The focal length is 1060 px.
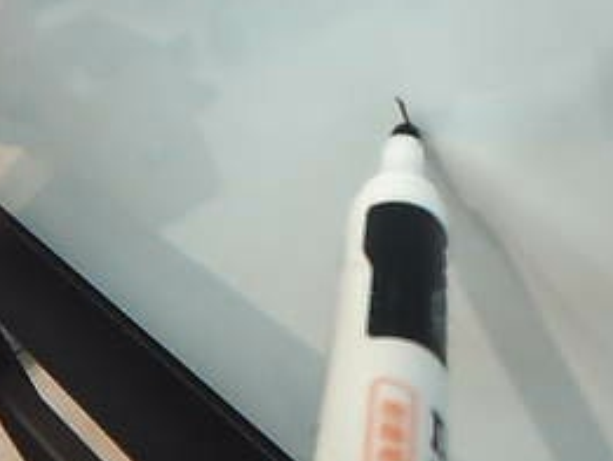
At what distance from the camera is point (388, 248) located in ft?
0.451

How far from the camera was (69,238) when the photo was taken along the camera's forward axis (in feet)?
1.637

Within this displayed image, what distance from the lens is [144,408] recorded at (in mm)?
441

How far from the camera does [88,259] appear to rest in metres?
0.491

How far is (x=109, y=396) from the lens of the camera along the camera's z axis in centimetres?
45.1

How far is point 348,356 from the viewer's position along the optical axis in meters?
0.123
